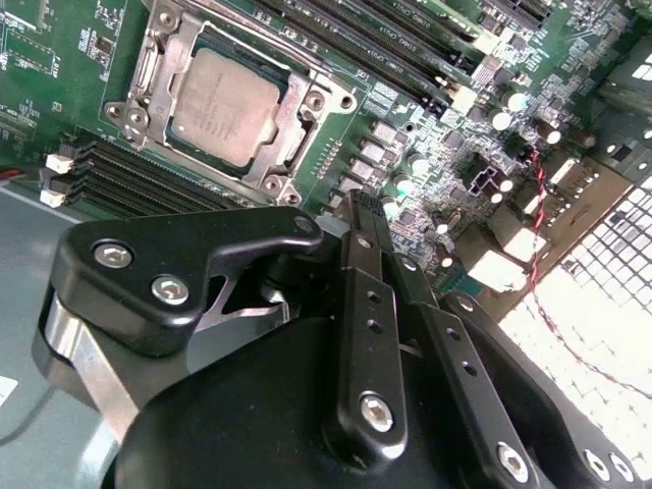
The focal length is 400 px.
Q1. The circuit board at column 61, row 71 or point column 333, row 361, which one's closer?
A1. point column 333, row 361

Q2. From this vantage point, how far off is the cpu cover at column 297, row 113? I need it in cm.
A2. 18

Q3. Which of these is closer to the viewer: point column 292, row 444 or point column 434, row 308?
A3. point column 292, row 444

